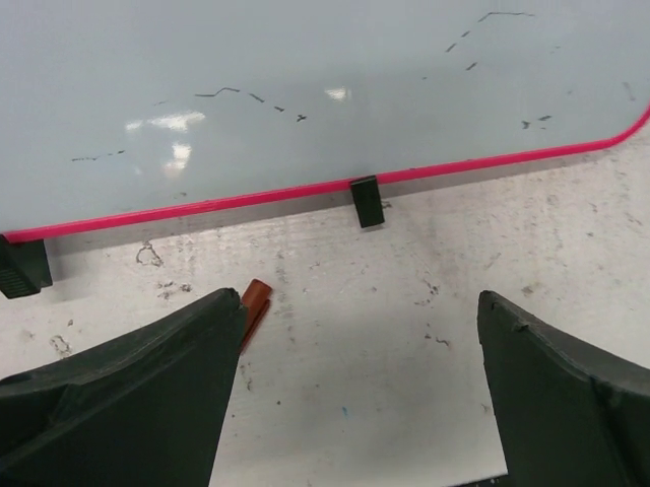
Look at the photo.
The off-center distance of the board @ [139, 111] from the gripper centerline is 3 in left.
